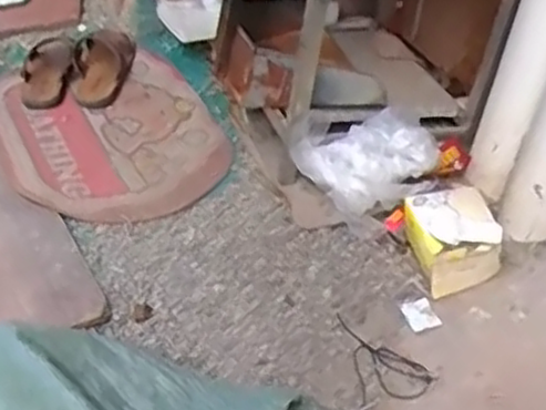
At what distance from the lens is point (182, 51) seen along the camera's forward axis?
161.3 centimetres

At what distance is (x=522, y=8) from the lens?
3.842ft

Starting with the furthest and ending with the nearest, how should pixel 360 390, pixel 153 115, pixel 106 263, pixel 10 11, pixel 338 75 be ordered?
pixel 10 11
pixel 153 115
pixel 338 75
pixel 106 263
pixel 360 390

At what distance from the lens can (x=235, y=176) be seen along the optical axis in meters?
1.318

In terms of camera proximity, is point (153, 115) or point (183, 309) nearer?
point (183, 309)

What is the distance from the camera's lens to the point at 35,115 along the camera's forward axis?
1.385m

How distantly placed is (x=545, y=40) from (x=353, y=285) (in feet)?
1.436

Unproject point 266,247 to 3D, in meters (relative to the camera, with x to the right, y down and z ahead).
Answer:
(-0.010, 0.065, 1.189)

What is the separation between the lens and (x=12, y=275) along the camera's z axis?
105.3 cm

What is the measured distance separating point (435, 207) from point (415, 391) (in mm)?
288

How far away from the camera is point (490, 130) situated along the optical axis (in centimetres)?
125.9

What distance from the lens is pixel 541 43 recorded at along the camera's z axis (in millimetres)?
1150

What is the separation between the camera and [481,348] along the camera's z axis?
1022 mm

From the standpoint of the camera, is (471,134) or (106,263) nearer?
(106,263)

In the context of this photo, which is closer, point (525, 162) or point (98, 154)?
point (525, 162)

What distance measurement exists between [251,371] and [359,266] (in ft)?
0.842

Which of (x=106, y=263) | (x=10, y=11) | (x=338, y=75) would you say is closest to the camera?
(x=106, y=263)

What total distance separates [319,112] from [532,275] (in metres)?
0.400

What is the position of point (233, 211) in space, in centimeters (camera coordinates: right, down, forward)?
(-6.4, 1.0, 125.9)

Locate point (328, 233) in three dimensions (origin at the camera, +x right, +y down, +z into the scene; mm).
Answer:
(85, 44, 1205)

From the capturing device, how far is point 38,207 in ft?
3.931

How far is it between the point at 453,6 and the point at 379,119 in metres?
0.460

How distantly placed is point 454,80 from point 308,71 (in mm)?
474
